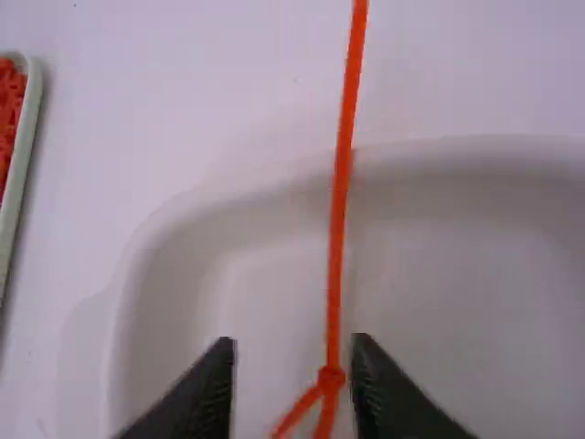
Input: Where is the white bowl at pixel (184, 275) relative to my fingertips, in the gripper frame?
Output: left 2.0 in / down 0.8 in / forward 2.6 in
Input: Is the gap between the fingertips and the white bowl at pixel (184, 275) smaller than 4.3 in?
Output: yes
